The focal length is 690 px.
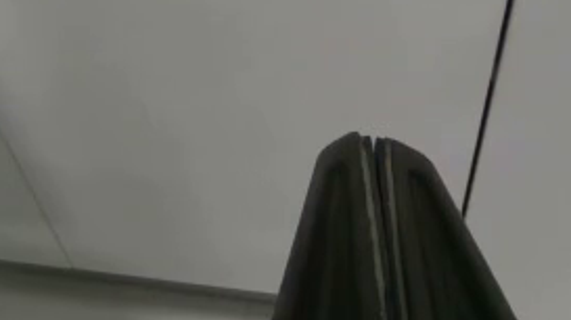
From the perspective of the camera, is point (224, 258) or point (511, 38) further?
point (224, 258)

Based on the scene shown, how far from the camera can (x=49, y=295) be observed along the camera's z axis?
0.84 metres

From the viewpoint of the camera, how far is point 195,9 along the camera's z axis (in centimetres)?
44.3

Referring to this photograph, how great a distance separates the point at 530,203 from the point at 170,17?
0.31 metres

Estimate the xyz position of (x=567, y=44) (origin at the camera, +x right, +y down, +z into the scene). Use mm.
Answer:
(175, -71, 414)

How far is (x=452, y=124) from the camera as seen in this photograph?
19.00 inches

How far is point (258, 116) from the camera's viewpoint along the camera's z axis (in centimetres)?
51.1

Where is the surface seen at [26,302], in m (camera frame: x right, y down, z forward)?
(-0.310, 0.172, 0.835)

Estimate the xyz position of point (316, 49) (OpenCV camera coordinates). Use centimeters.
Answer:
(2.2, -7.3, 45.2)

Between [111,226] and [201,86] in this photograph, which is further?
[111,226]

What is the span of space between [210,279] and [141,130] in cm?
22.1

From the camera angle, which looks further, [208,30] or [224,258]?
[224,258]

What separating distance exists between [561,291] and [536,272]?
0.137 feet

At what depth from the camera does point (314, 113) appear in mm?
498

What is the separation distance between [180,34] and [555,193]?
0.31 metres

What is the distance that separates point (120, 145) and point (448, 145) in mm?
262

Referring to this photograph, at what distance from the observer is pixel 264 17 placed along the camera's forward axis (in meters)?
0.44

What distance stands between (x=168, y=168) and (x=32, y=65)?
0.439 feet

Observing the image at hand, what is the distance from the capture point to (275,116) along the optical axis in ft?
1.67

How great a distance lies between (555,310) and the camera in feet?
2.14

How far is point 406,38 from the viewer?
1.420 feet
